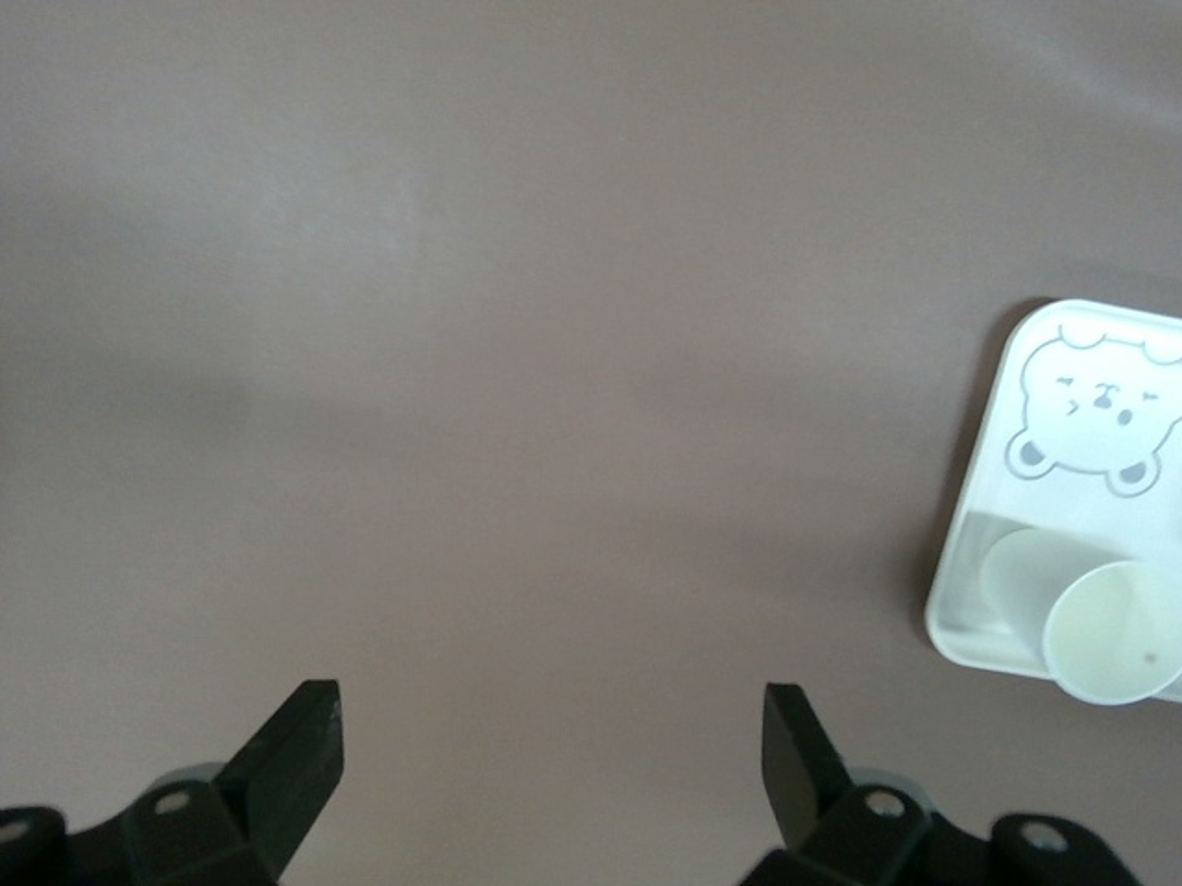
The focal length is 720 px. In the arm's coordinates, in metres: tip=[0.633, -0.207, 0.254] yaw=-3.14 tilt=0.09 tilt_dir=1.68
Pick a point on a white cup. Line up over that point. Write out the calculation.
White cup: at (1097, 613)
Going straight down, the gripper lands at: (575, 479)
Gap right in the picture: about 0.271 m
Gap up in the picture: about -0.062 m
Picture right, in the arm's axes = (cos(yaw), sin(yaw)) = (cos(-3.14), sin(-3.14)) = (-1.000, -0.002)
Picture up, in the arm's axes = (-sin(yaw), cos(yaw)) = (0.002, -1.000)
Move = gap right * picture right + gap up * picture up = 0.271 * (-1.000, -0.002) + (-0.062) * (0.002, -1.000) = (-0.271, 0.061) m
Target = tip + move = (0.633, -0.207) + (-0.271, 0.061) = (0.362, -0.146) m
Distance to move = sqrt((-0.271)^2 + 0.061^2) = 0.278 m
Already lined up (within 0.02 m)? 0.278 >= 0.02, so no
